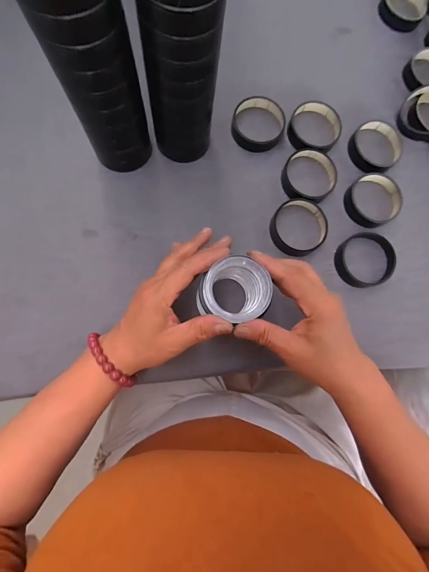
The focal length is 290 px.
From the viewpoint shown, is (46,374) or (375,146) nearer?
(46,374)

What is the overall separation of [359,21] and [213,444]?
61.2cm

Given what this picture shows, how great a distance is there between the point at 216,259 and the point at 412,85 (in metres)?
0.394

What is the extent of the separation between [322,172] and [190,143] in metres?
0.178

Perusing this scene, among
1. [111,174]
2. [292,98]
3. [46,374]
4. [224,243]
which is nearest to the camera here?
[224,243]

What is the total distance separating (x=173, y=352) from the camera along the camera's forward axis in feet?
0.864

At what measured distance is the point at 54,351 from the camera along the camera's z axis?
326 mm

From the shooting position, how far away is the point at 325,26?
16.34 inches

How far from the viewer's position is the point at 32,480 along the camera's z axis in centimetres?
25.3

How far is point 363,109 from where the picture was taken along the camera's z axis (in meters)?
0.406

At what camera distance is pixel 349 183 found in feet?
1.246

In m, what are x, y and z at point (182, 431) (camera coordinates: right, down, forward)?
(-0.038, 0.173, 0.344)

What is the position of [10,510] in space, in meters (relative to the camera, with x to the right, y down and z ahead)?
(-0.178, 0.196, 0.251)

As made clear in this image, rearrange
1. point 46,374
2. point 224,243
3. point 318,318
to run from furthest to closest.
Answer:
point 46,374 → point 224,243 → point 318,318

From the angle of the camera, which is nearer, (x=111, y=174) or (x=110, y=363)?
(x=110, y=363)

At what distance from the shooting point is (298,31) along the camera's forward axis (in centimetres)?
41.0

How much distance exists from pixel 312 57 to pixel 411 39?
162mm

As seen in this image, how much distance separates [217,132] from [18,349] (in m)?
0.358

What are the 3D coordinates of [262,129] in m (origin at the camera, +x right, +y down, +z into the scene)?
(0.064, -0.208, 0.383)

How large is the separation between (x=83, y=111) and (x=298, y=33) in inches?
13.20

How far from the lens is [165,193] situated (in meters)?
0.364

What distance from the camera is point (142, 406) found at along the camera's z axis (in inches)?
16.99

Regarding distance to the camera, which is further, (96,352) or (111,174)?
(111,174)
